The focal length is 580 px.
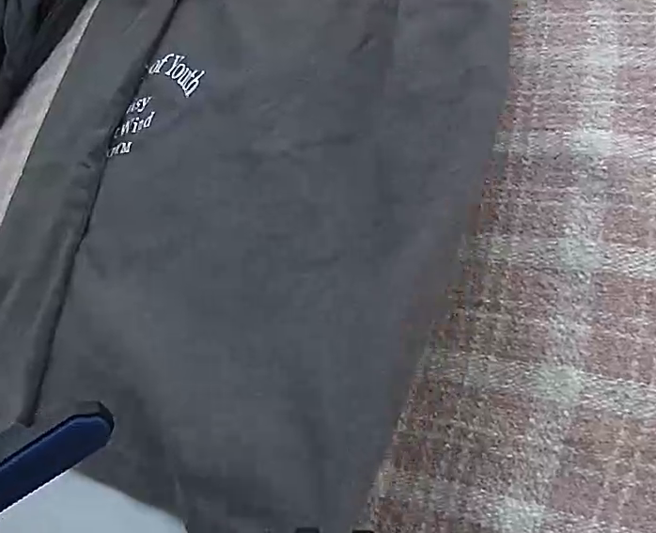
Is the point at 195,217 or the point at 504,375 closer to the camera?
the point at 504,375

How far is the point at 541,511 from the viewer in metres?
0.140

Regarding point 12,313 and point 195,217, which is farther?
point 12,313

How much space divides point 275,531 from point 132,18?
1.226ft

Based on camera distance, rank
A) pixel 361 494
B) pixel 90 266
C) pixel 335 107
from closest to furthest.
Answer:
1. pixel 361 494
2. pixel 335 107
3. pixel 90 266

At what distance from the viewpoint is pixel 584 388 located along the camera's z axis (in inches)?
5.77

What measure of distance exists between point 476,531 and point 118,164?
0.900ft

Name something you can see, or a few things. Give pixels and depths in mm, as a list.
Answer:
- grey shirt (292, 162): 239 mm

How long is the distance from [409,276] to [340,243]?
3.7 cm

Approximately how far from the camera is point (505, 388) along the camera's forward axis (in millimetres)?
159

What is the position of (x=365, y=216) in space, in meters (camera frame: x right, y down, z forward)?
(0.013, -0.018, 0.206)

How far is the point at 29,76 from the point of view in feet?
1.666

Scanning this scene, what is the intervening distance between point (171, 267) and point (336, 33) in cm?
13.1

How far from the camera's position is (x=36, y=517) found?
267 millimetres

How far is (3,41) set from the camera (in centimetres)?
49.5

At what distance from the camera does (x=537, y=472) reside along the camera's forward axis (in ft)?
0.476

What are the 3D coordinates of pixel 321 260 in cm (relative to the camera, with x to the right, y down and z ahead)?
(-0.2, -0.2, 21.1)

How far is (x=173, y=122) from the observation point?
0.301 m
